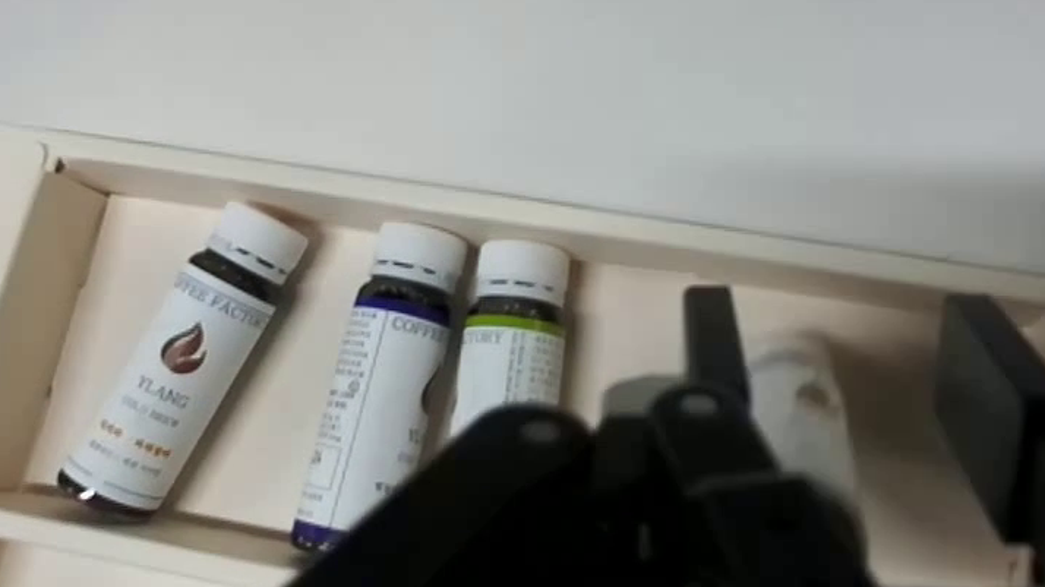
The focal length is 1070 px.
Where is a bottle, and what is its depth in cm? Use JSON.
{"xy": [215, 312], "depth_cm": 25.4}
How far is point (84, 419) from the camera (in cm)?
27.3
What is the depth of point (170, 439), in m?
0.252
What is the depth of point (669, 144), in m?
0.275
